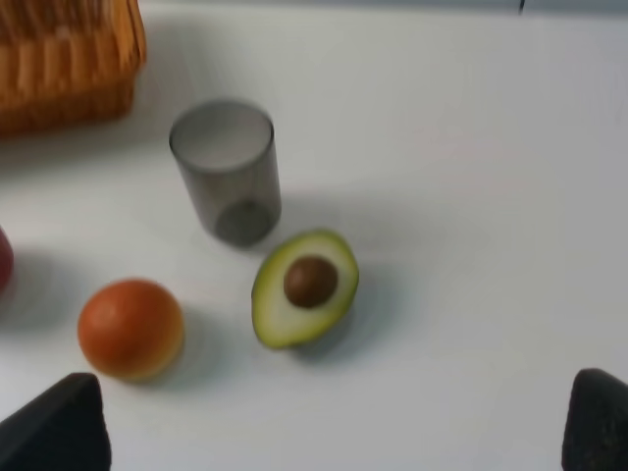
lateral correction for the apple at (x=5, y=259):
Left
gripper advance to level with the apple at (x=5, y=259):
11.3 in
